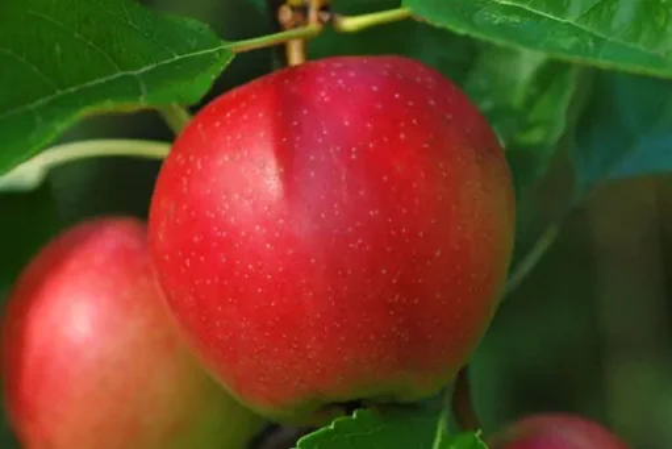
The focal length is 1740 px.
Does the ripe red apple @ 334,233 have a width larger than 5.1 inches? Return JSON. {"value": false}
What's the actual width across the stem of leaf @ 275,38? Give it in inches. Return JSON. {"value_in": 0.1}
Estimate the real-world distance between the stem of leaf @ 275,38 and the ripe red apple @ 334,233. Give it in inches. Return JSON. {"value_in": 1.7}
